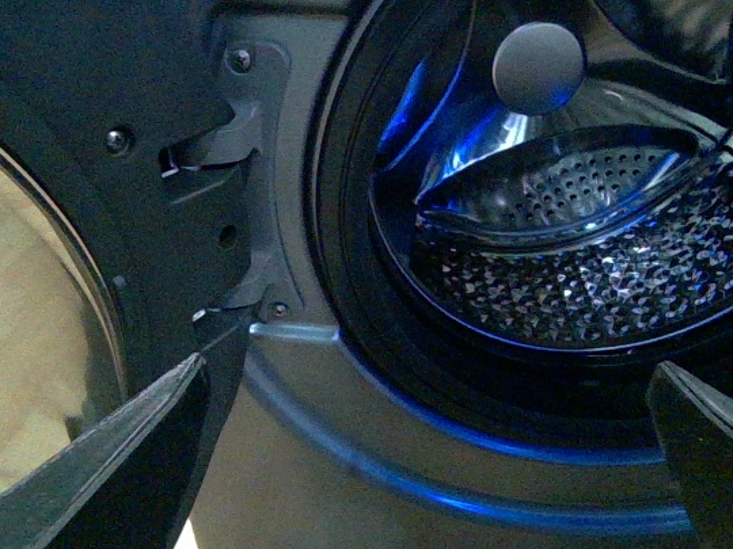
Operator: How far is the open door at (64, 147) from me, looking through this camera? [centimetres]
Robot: roughly 16.3 cm
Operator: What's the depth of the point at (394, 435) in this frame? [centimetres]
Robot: roughly 36.4 cm
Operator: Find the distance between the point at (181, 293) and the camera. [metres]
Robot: roughly 0.229 m
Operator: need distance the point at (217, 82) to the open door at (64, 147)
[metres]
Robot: roughly 0.093 m
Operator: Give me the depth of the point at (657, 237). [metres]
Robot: roughly 0.629 m
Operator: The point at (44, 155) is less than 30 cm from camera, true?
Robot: yes
